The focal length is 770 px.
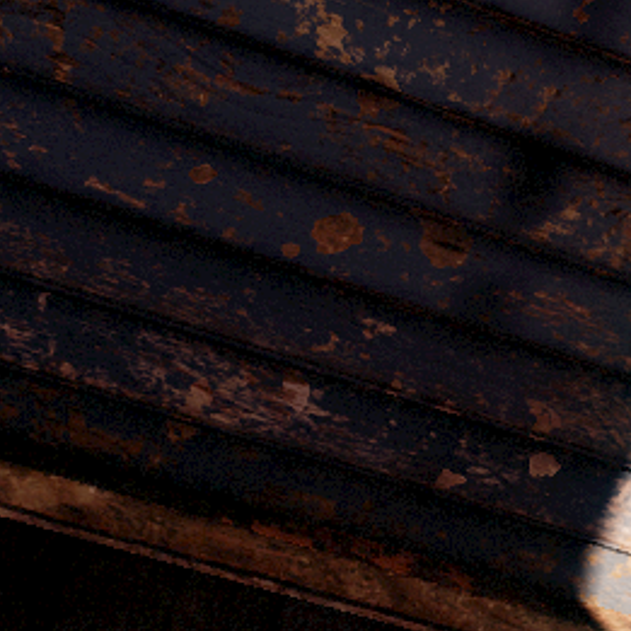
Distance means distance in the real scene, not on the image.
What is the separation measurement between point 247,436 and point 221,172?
61 centimetres

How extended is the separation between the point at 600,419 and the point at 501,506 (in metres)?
0.32

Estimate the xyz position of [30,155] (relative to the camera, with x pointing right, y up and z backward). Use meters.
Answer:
(-0.58, 0.34, -1.73)

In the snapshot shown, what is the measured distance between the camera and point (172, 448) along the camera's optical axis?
190 cm

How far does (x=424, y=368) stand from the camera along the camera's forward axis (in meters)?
1.76

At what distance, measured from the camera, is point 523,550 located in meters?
1.87

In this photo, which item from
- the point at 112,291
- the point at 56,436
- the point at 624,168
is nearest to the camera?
the point at 624,168

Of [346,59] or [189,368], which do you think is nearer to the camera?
[346,59]

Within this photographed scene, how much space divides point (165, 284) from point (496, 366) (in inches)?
30.2

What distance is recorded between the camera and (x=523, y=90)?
61.1 inches

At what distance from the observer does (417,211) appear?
5.43 feet

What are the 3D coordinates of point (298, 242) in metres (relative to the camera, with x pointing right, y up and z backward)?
(-0.03, 0.16, -1.71)

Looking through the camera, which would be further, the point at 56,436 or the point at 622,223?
the point at 56,436

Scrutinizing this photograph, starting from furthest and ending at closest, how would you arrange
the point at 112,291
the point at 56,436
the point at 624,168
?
the point at 56,436 > the point at 112,291 > the point at 624,168

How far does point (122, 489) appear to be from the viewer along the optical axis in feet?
6.07

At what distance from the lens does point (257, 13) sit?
1.58 m

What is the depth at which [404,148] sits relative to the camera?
162cm

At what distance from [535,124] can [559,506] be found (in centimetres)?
91

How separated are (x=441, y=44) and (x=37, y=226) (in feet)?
3.11

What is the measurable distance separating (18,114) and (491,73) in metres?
0.99

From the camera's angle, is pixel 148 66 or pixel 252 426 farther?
pixel 252 426

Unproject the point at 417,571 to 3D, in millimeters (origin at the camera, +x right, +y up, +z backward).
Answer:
(252, -611, -1834)

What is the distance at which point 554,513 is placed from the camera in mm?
1823
